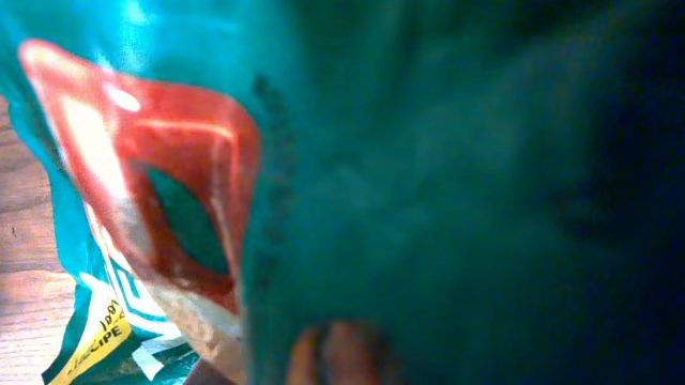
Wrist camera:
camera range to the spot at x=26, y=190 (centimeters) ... 15.4
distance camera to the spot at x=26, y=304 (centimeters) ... 17.5
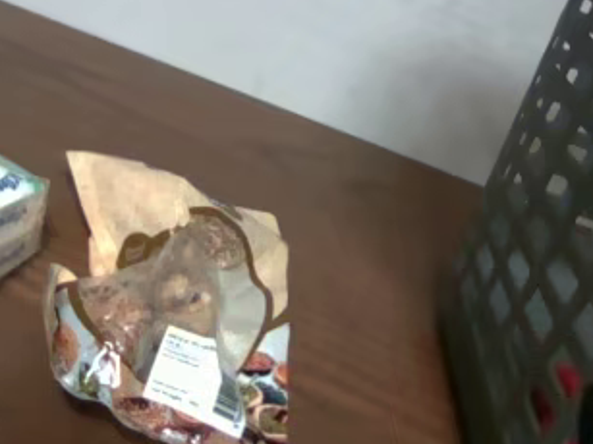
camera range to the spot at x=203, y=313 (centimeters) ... 32.2
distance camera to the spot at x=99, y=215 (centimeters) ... 34.7
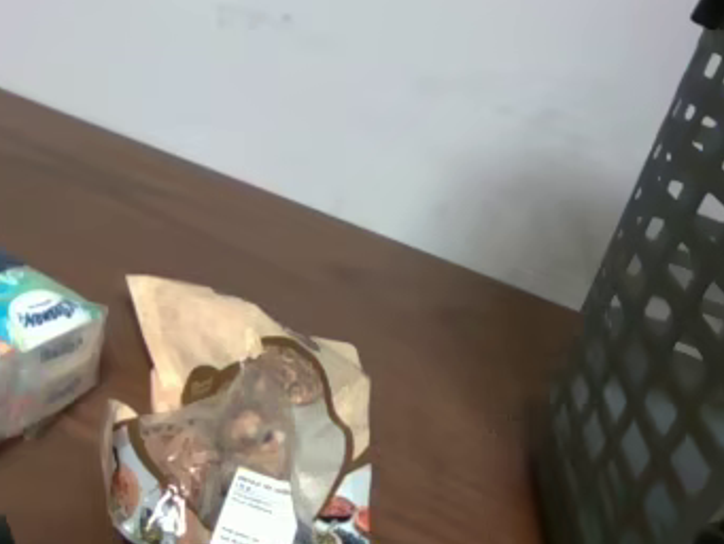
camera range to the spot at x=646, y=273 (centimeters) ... 31.9
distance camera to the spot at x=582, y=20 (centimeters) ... 53.5
